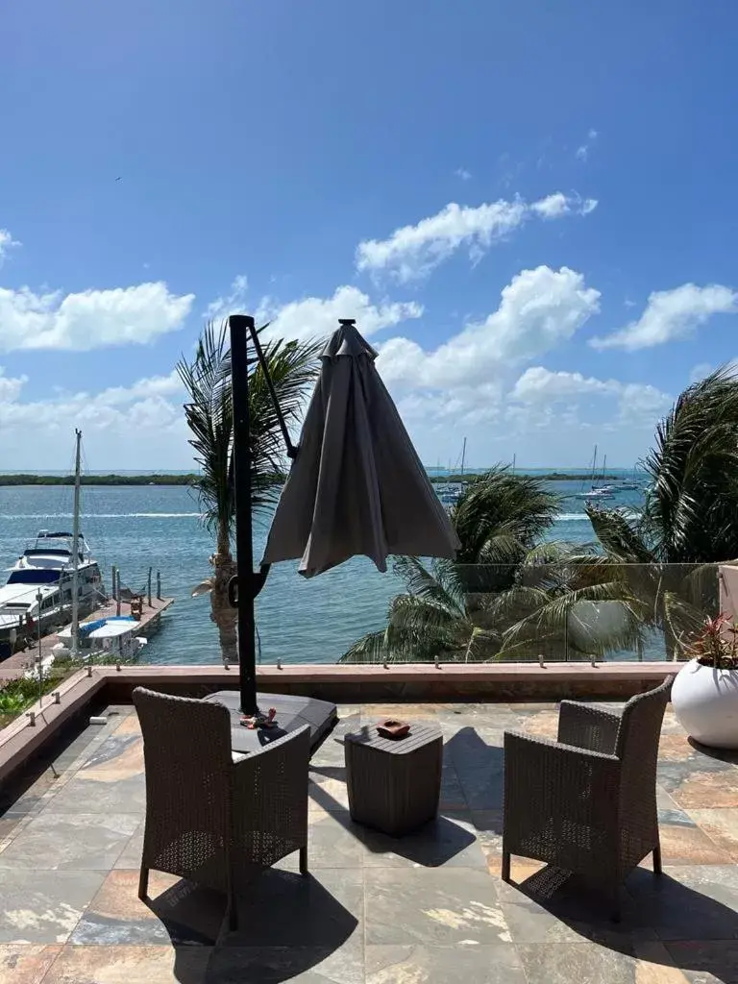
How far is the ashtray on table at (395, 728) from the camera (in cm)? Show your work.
Edges: (376, 726), (409, 732)
True size ≈ 16.2 cm
Size in pixels = sqrt((409 - 376)^2 + (732 - 726)^2) = 34 px
Focal length ≈ 720 px
Distance from the camera = focal length * true size / size in pixels = 720 * 16.2 / 34 = 343.1 cm
